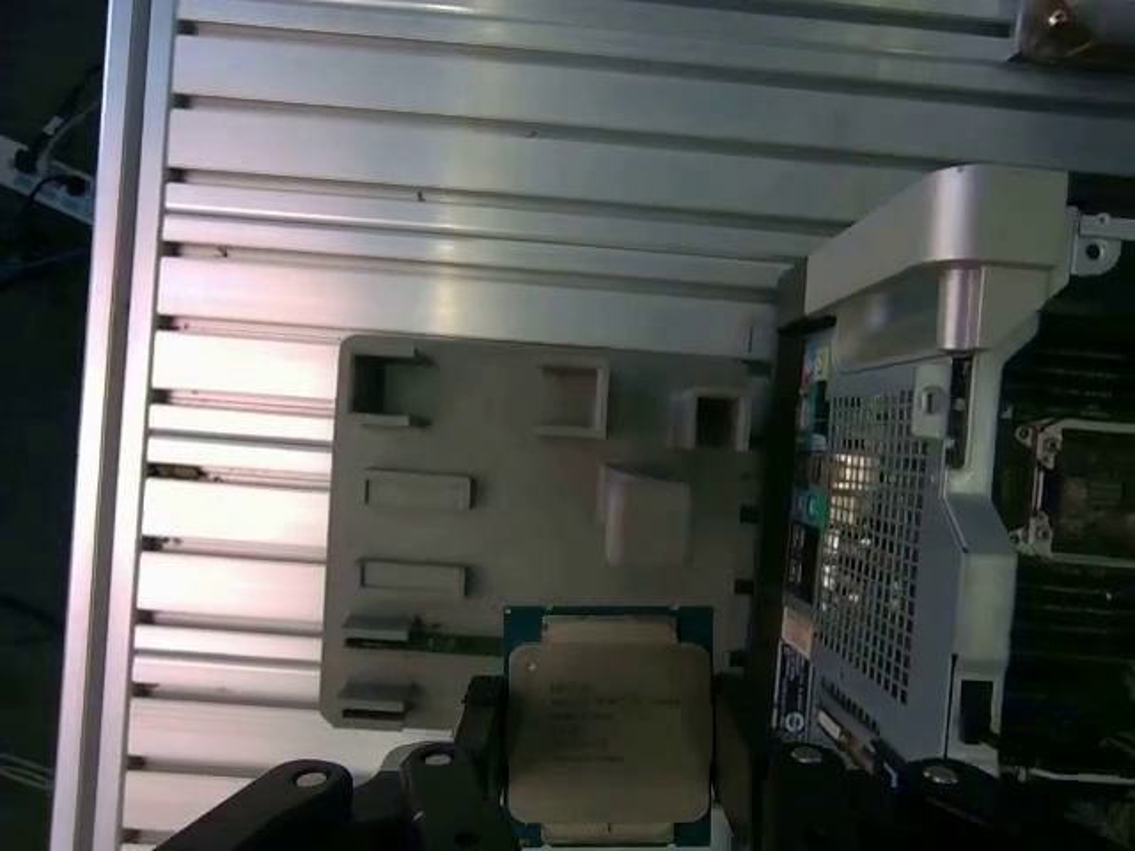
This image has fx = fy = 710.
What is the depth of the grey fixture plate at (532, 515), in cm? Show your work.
True span ≈ 22.5 cm
Edge pixels: (329, 529), (752, 553)
Span in the image = √((752 − 329)² + (553 − 529)²) = 424 px
Distance = focal length × true span ÷ span in the image = 710 × 22.5 ÷ 424 = 37.7 cm
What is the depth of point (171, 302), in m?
0.373
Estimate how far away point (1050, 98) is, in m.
0.387
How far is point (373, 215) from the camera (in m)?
0.377
